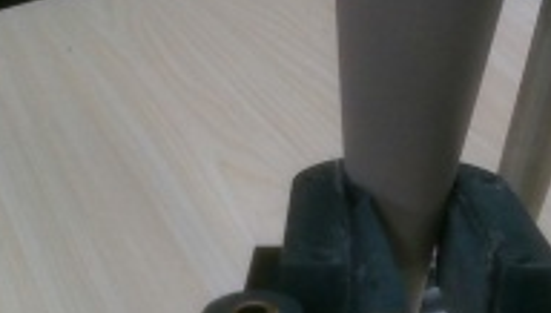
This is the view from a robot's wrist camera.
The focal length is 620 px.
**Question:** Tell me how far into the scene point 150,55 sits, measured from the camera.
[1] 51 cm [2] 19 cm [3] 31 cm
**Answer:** 1

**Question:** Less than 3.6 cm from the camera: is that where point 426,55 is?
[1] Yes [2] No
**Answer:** 2

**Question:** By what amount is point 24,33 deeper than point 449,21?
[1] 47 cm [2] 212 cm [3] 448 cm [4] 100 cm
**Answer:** 1

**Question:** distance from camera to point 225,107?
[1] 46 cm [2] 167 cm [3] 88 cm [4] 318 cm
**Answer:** 1

